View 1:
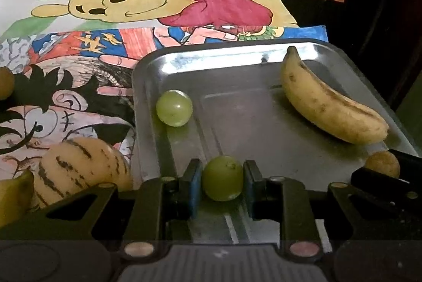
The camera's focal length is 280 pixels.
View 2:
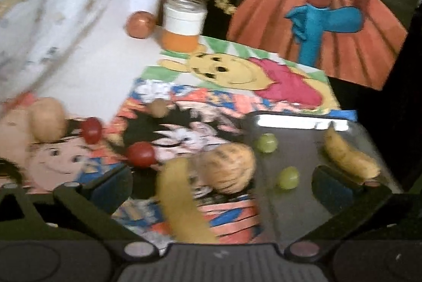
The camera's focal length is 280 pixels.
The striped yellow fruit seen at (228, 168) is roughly 5.7cm across.
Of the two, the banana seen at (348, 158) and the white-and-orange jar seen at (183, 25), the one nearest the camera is the banana.
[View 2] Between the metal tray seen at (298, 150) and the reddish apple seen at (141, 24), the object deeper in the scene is the reddish apple.
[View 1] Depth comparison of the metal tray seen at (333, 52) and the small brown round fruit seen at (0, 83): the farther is the metal tray.
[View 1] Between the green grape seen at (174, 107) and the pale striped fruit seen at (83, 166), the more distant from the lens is the green grape.
